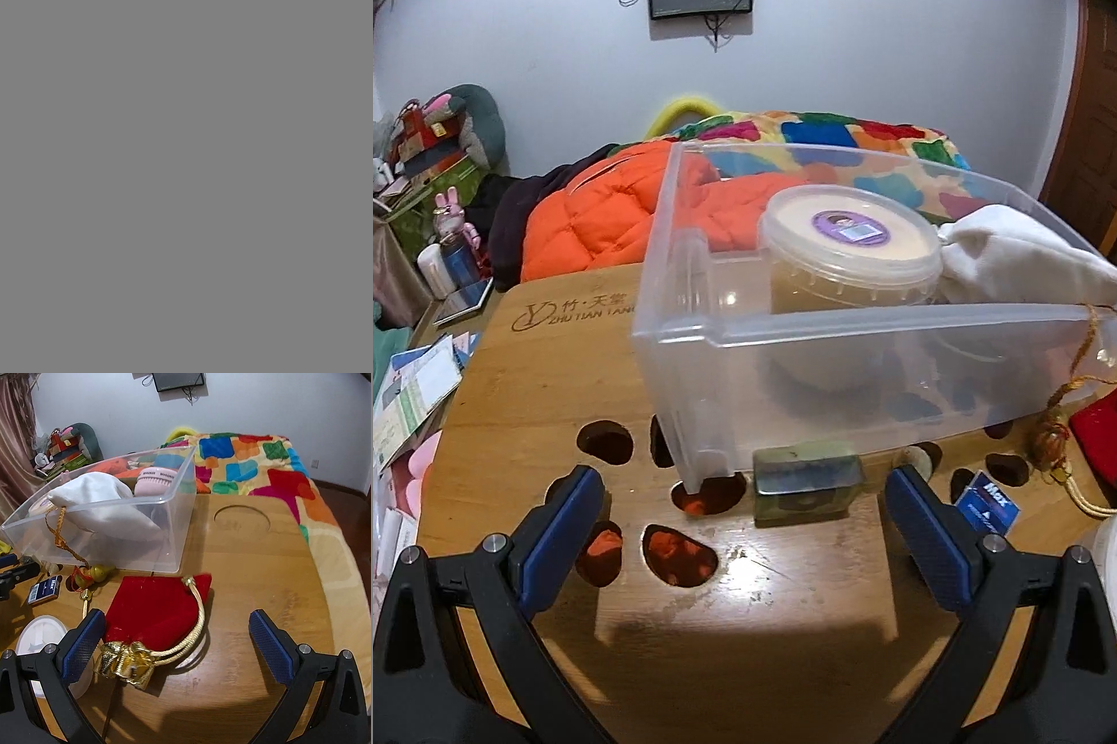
more distant: the pink brush at [155, 480] or the round white lid at [42, 638] - The pink brush.
more distant: the colourful blanket at [265, 459] or the blue card box at [44, 591] - The colourful blanket.
more distant: pixel [250, 482] or the red velvet pouch at [156, 604] - Pixel [250, 482].
more distant: pixel [44, 451] or pixel [280, 485] - Pixel [44, 451].
more distant: pixel [202, 548] or pixel [157, 435] - Pixel [157, 435].
more distant: pixel [291, 604] or pixel [77, 586] - Pixel [77, 586].
the blue card box at [44, 591] to the red velvet pouch at [156, 604] straight line - 0.134 meters.
